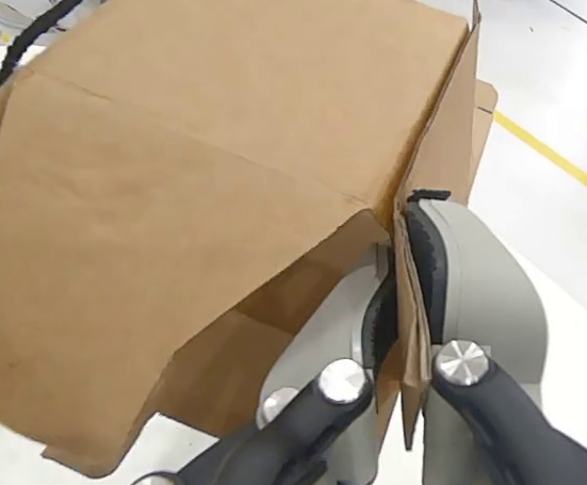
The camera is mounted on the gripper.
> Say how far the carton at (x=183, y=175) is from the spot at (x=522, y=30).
349.7 centimetres
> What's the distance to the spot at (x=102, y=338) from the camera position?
12.0 centimetres
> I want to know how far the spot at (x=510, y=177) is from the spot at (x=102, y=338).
180.9 centimetres
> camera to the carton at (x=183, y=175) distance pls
10.7 centimetres
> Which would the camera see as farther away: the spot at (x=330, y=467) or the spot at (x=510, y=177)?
the spot at (x=510, y=177)
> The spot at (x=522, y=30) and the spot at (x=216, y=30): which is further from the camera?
the spot at (x=522, y=30)
